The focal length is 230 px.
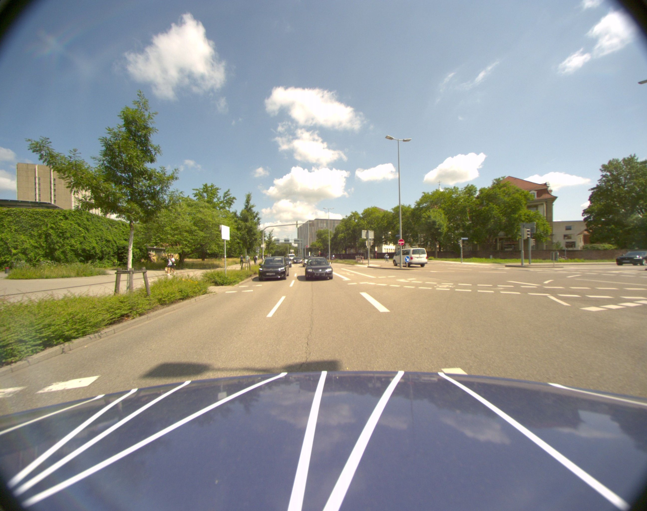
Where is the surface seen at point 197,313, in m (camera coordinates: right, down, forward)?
(-3.96, 1.71, 7.08)

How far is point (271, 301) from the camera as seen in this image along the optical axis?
8583 mm

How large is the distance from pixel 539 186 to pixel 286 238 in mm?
71738

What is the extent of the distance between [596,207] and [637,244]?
16206mm

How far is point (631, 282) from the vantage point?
34.4 ft

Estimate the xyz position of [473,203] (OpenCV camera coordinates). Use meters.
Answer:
(35.03, -12.74, 53.39)

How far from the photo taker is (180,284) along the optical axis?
8.54 m

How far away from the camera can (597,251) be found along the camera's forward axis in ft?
147

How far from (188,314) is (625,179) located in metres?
85.0

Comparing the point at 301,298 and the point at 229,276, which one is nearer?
the point at 301,298

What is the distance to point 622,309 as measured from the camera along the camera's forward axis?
6.08 metres

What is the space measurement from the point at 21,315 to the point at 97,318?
3.22 ft

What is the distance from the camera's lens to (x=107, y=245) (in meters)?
24.5

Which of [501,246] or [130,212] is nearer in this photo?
[130,212]

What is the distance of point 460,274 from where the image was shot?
16.0m

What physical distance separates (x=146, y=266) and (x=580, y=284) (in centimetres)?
3460

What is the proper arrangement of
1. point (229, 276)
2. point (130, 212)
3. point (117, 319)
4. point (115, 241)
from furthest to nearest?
point (115, 241)
point (229, 276)
point (130, 212)
point (117, 319)

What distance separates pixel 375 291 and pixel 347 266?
22151mm

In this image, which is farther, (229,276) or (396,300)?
(229,276)

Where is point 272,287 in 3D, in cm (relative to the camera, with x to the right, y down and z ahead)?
(-286, 162, 1256)

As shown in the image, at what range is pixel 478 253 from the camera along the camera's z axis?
55932 millimetres

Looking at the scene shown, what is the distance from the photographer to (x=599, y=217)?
61521 millimetres

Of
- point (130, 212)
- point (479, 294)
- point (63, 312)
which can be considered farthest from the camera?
point (479, 294)
